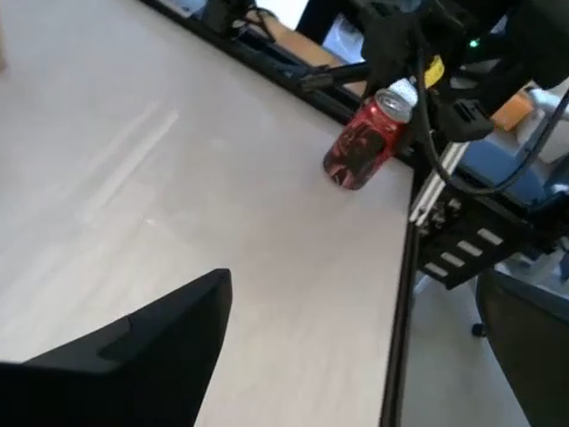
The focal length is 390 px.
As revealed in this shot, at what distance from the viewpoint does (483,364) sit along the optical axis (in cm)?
156.6

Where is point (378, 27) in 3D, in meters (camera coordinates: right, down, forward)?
(0.093, -0.182, 0.370)

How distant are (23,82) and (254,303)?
31.2 cm

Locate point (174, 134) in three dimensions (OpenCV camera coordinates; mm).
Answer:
(-120, -87, 436)

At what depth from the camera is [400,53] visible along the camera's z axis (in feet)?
1.101

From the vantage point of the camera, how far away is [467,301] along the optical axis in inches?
68.55

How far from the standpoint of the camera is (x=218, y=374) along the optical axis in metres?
0.314

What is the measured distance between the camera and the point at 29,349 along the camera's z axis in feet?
0.910

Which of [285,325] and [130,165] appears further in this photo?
[130,165]

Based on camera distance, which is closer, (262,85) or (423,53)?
(423,53)

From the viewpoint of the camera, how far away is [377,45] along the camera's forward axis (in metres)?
0.379

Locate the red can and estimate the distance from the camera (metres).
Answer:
[364, 142], 0.442 metres

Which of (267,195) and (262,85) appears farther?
(262,85)

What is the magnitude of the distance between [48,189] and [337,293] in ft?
0.935

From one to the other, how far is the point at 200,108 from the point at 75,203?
19.2cm

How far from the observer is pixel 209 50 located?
1.782 ft

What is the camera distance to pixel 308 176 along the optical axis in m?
0.485

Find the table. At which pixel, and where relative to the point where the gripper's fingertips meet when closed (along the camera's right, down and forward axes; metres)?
(291,225), offset (-0.012, -0.006, 0.321)

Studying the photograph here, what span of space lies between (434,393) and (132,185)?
1429 mm
